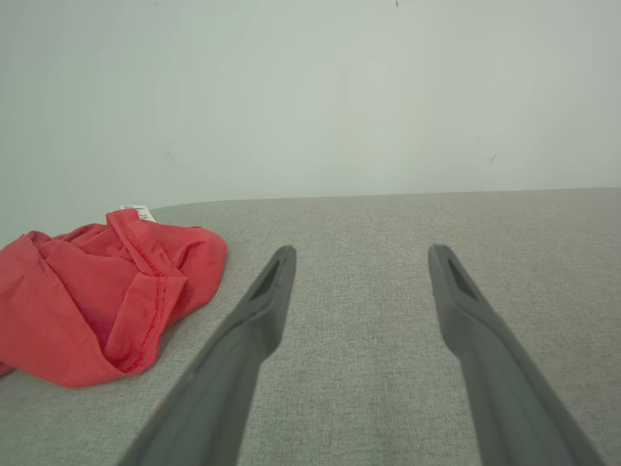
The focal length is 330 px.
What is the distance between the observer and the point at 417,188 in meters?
0.620

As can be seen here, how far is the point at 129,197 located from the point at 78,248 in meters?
0.445

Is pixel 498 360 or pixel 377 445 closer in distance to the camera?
pixel 498 360

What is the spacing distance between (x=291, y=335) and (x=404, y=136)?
45.7cm

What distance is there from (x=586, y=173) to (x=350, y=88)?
1.578 feet

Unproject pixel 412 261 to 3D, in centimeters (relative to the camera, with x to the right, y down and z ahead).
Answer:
(9.4, 2.6, 29.5)

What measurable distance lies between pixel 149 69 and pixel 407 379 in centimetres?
61.7

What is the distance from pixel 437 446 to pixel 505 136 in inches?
22.32

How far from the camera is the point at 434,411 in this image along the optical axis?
0.589 feet

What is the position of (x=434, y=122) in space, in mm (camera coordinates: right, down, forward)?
(218, -196, 564)

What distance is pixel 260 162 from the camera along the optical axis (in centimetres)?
63.1

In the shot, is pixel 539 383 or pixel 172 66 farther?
pixel 172 66

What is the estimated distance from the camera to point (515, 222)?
341mm

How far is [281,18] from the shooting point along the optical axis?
0.528 meters

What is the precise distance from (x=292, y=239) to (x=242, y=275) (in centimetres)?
6.8

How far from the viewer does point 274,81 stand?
1.866ft

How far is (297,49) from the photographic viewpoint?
1.783 ft

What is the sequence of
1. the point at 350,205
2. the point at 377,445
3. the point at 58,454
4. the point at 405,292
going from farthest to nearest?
the point at 350,205 > the point at 405,292 > the point at 58,454 > the point at 377,445

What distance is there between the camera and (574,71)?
0.500m

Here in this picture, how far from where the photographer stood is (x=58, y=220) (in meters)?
0.726

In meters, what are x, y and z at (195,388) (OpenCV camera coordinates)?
(-0.021, 0.029, 0.064)

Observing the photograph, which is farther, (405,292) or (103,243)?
(103,243)

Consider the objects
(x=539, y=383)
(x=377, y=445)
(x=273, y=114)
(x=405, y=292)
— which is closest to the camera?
(x=539, y=383)
